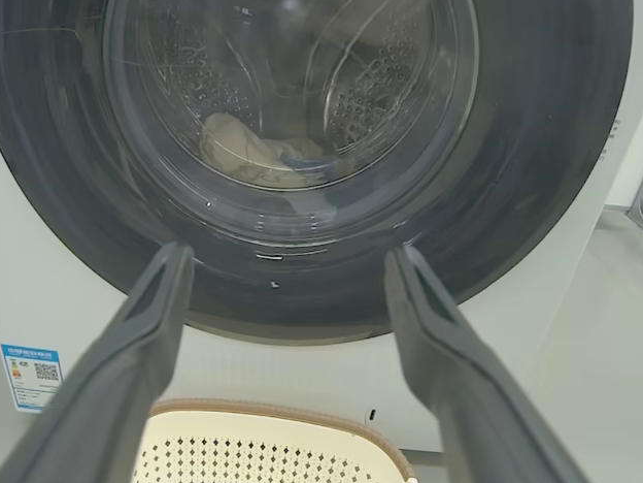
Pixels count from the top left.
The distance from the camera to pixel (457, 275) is 44 centimeters.
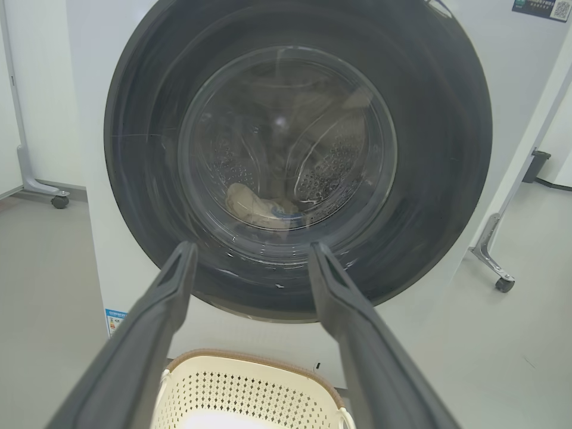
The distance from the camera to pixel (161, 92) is 35 centimeters.
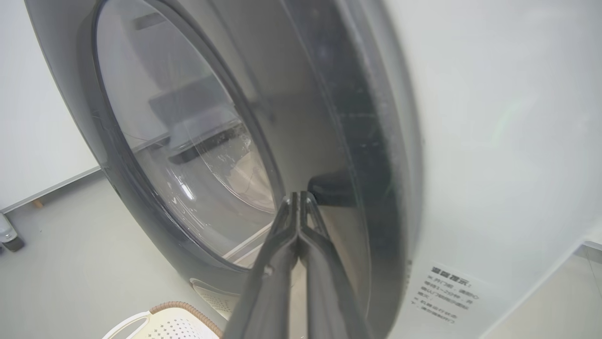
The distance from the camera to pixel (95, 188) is 91 centimeters.
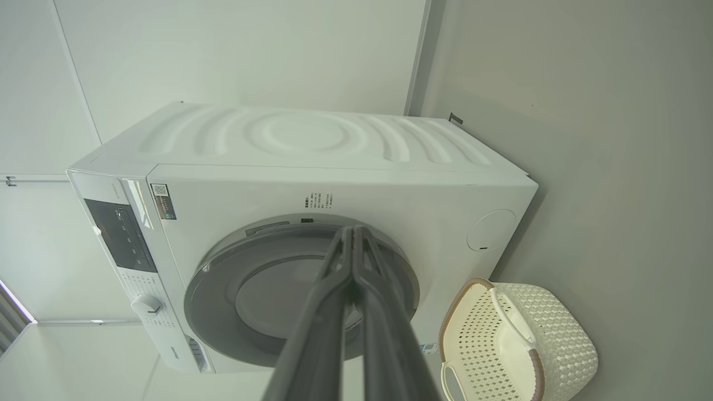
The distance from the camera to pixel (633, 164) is 33 centimeters.
